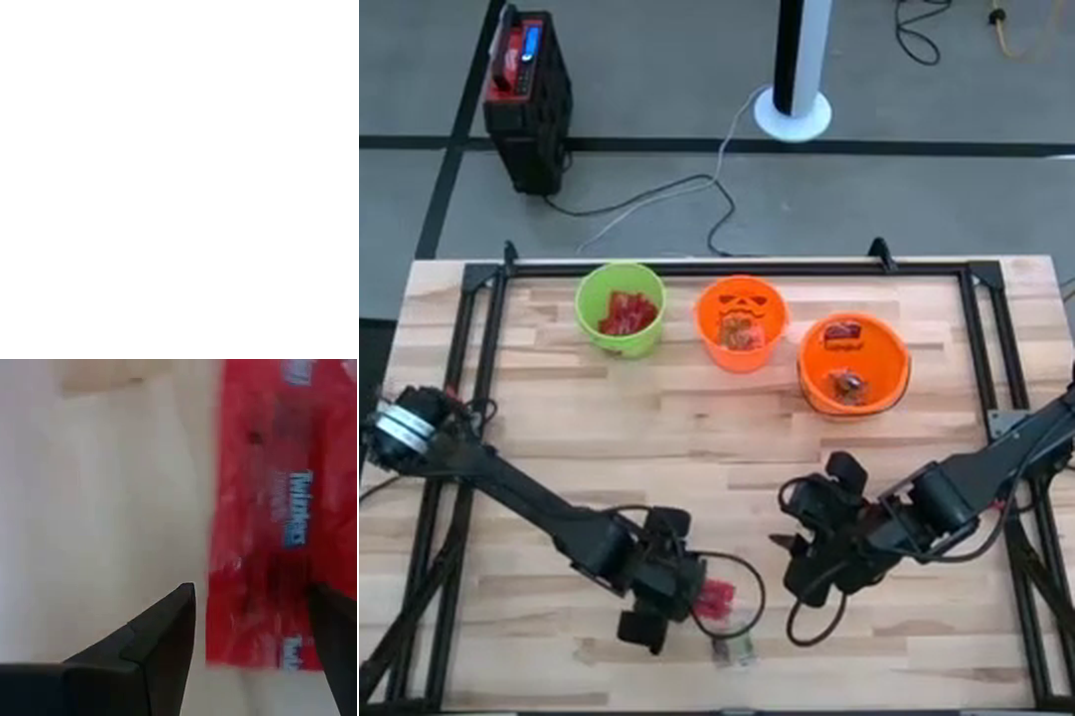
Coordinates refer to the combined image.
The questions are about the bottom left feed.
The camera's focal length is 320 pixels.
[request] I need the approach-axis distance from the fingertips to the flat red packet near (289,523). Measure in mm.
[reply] 7 millimeters
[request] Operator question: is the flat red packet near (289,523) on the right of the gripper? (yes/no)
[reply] yes
